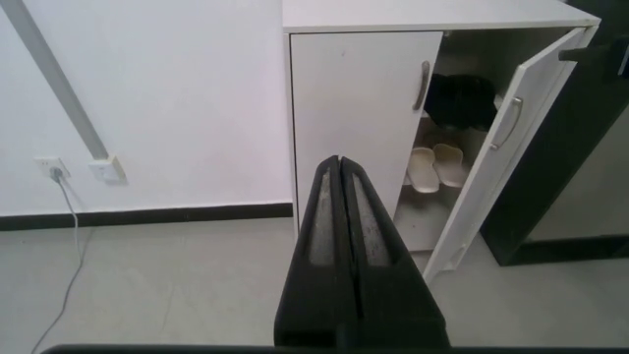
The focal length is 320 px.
<question>Which object lies further away from the lens, point (228, 238) or point (61, 121)? Reply in plain English.</question>
<answer>Point (228, 238) is the more distant one.</answer>
<question>camera distance: point (268, 173) less than point (303, 170)?</question>
<answer>No</answer>
<question>depth of point (201, 103)
A rough figure will do. Reply in plain English.</question>
<answer>Its depth is about 982 mm.</answer>
